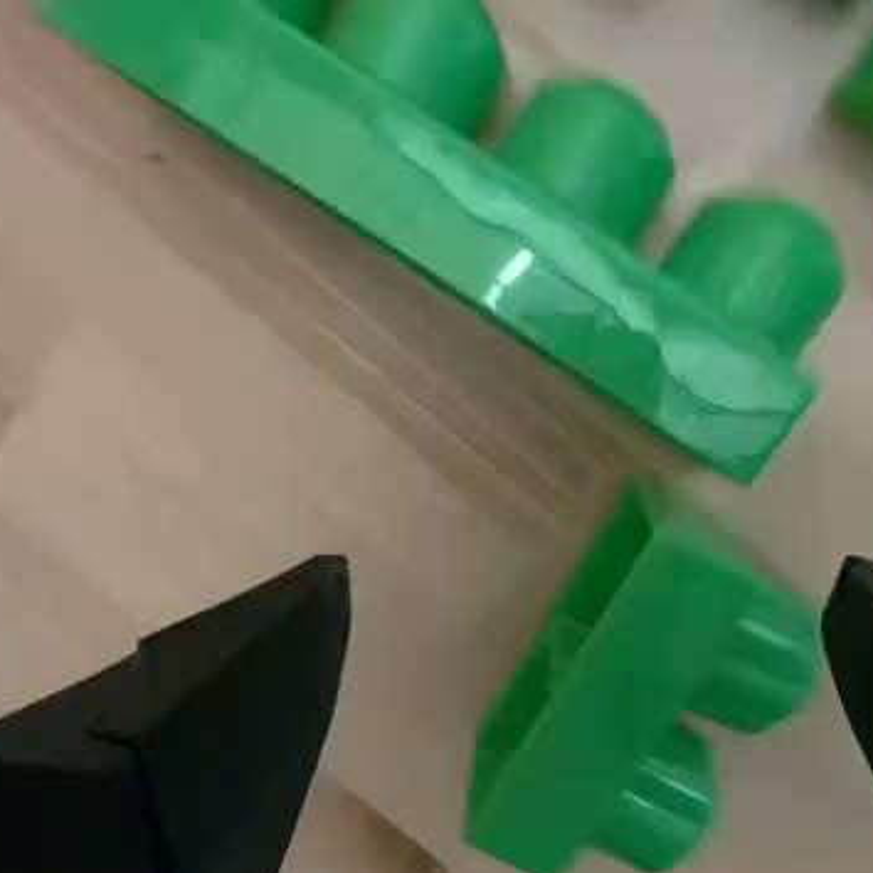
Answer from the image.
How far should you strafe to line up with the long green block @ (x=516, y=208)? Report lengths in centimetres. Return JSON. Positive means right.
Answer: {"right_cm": -1.1}
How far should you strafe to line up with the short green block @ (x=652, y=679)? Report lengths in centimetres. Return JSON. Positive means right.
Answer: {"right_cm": 0.8}
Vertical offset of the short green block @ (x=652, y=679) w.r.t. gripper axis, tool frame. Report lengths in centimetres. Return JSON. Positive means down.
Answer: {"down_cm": 1.2}
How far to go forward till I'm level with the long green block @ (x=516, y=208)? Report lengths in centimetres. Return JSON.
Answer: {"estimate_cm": 1.5}
